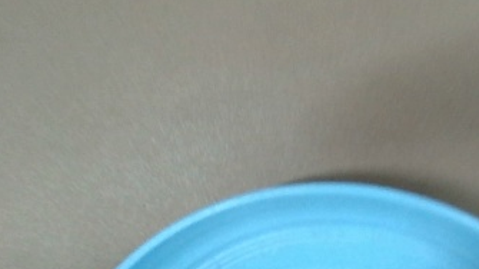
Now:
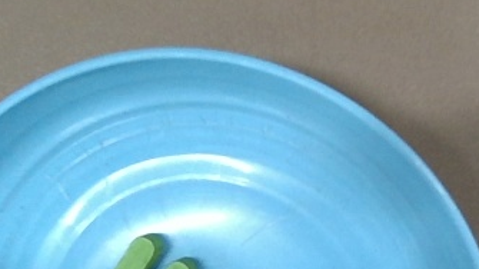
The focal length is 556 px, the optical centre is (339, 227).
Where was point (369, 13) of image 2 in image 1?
[460, 112]
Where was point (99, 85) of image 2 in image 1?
[220, 221]
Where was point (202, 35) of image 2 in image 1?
[301, 151]
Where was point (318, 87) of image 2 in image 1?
[434, 207]
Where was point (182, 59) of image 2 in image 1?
[300, 194]
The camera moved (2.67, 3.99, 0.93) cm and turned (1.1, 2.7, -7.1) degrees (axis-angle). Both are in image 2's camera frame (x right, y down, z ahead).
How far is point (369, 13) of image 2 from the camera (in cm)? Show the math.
In image 1: (460, 112)
Lens distortion: small
Without the rotation = (460, 112) rotated by (-1.1, -2.7, 7.1) degrees = (445, 138)
Parallax in y = 138 − 13 = 125 px
Pixels from centre = 138 − 227 = -89 px
Depth = (focal length × move down − pixels from centre × move ahead) ÷ parallax = (556 × 3.99 − (-89) × 0.93) ÷ 125 = (2218.44 − (-82.77)) ÷ 125 = 2301.21 ÷ 125 = 18.4 cm
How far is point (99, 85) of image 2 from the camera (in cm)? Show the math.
In image 1: (220, 221)
Lens distortion: small
Without the rotation = (220, 221) rotated by (-1.1, -2.7, 7.1) degrees = (193, 215)
Parallax in y = 215 − 85 = 130 px
Pixels from centre = 215 − 227 = -12 px
Depth = (focal length × move down − pixels from centre × move ahead) ÷ parallax = (556 × 3.99 − (-12) × 0.93) ÷ 130 = (2218.44 − (-11.16)) ÷ 130 = 2229.6 ÷ 130 = 17.2 cm
